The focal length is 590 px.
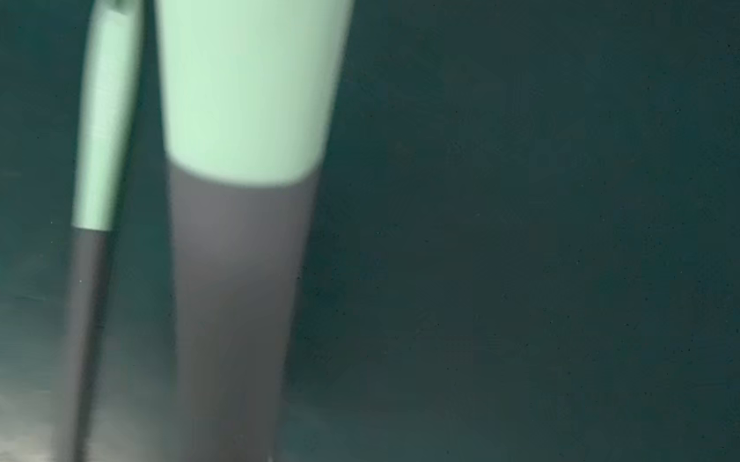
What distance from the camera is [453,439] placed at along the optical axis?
12.19 inches

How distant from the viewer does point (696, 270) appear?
1.089 feet

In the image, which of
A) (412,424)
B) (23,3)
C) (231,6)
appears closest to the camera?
(231,6)

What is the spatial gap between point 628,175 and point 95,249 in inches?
9.99

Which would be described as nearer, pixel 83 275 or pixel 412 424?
pixel 83 275

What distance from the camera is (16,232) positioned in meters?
0.253

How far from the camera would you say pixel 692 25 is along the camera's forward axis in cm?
32.4

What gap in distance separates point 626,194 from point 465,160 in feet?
0.251

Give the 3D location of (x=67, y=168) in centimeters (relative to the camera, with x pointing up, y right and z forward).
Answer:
(2.7, -14.3, 25.7)

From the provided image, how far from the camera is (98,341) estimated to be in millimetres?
265

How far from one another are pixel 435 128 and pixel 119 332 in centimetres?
17.6

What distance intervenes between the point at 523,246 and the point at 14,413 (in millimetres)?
255

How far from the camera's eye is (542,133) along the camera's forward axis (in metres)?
0.310

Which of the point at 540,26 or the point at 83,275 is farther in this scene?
the point at 540,26

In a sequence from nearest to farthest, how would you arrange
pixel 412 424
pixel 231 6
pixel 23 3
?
1. pixel 231 6
2. pixel 23 3
3. pixel 412 424

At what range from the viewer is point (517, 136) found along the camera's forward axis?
30.8 cm

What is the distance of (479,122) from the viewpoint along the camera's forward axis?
0.303m

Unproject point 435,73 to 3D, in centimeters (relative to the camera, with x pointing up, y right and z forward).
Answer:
(7.1, 2.9, 29.6)

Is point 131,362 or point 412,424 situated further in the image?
point 412,424

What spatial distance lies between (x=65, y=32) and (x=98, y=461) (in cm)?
19.3

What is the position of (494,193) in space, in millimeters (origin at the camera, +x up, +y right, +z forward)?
(18, 55, 307)

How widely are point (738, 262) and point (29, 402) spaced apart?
34.2 centimetres

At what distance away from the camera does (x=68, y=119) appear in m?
0.256
